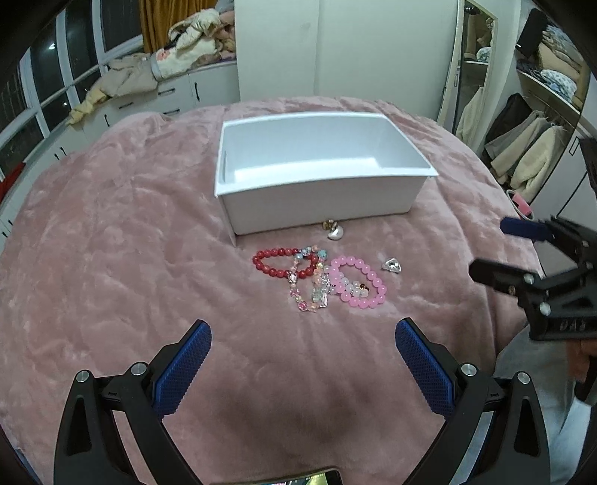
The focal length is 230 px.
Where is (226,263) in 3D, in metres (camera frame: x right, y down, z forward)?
(-0.090, 0.025, 0.279)

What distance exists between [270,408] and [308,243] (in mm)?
209

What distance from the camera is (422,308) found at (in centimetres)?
24.3

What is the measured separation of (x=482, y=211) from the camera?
0.33 metres

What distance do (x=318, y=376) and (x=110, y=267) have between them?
1.016 ft

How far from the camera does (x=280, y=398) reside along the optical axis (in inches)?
7.41

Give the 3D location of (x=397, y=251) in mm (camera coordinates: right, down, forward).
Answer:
(136, 12, 296)

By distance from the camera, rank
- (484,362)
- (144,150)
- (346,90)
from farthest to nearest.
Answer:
(346,90) > (144,150) > (484,362)

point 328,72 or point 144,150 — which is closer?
point 144,150

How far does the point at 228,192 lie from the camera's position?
9.12 inches

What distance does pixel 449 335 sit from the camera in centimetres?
21.8

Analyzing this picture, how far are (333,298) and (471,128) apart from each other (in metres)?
2.09

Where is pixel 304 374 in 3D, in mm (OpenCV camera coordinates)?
(6, 133, 204)

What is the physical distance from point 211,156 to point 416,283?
419 mm

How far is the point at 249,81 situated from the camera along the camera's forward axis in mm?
922

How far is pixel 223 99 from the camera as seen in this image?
123.9 cm

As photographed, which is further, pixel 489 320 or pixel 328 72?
pixel 328 72

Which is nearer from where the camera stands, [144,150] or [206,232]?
[206,232]

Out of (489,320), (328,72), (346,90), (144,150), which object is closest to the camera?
(489,320)

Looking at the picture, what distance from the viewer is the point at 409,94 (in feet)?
3.46

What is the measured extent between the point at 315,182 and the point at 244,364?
0.21 m

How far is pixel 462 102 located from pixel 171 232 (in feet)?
8.00

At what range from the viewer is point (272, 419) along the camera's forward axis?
174 mm
